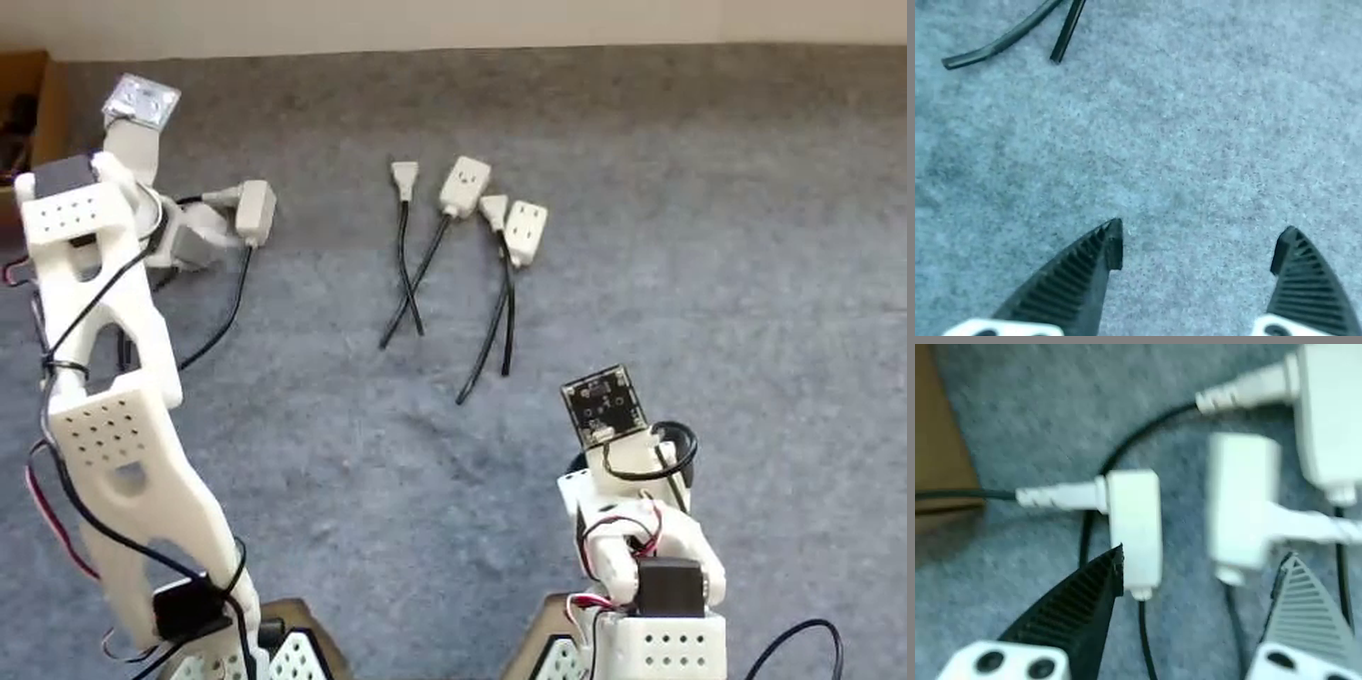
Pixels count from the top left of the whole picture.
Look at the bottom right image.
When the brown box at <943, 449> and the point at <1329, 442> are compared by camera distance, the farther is the brown box at <943, 449>.
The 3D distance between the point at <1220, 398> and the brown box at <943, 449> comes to 13.1 cm.
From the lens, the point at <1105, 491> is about 12.7 cm away.
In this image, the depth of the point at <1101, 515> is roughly 16.0 cm.
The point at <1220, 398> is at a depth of 12.5 cm.
